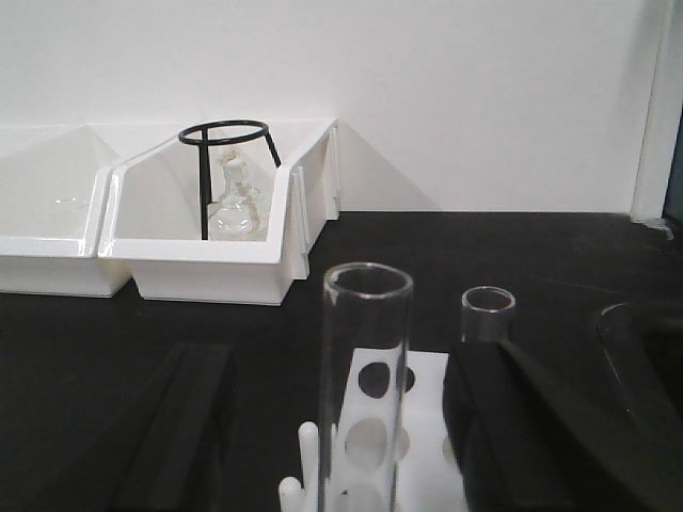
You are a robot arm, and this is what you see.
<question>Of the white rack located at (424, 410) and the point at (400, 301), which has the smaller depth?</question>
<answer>The point at (400, 301)</answer>
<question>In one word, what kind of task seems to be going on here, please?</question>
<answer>Labwork</answer>
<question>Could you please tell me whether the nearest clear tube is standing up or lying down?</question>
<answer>Standing upright</answer>
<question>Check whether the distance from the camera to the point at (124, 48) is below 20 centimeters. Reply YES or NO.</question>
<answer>NO</answer>
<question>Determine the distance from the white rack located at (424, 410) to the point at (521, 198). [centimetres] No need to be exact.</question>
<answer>44 centimeters</answer>
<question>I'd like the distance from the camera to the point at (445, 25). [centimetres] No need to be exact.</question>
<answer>52 centimeters</answer>
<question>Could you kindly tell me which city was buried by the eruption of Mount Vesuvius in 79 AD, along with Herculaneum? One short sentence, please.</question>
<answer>The city was Pompeii.</answer>
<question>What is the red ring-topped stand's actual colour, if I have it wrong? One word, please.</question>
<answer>Black</answer>
